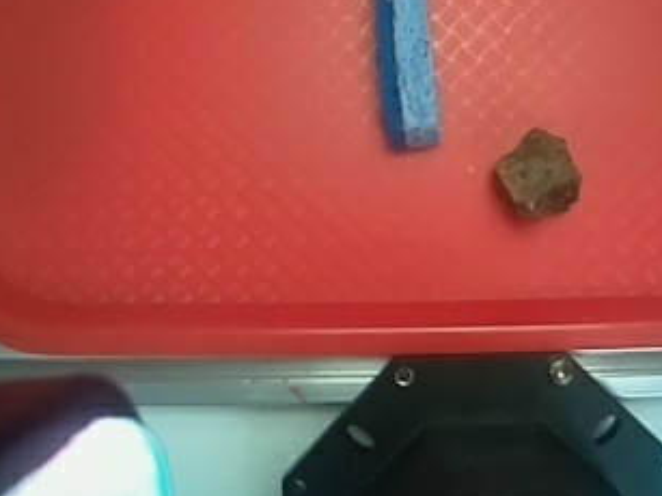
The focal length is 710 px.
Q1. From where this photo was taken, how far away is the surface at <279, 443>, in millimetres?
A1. 296 millimetres

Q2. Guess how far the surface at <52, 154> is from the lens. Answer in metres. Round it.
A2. 0.30 metres

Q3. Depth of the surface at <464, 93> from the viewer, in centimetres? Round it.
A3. 28 centimetres

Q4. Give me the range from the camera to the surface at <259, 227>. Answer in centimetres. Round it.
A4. 29 centimetres

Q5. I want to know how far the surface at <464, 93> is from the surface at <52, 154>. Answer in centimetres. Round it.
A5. 17 centimetres

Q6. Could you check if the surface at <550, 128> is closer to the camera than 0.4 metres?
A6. yes

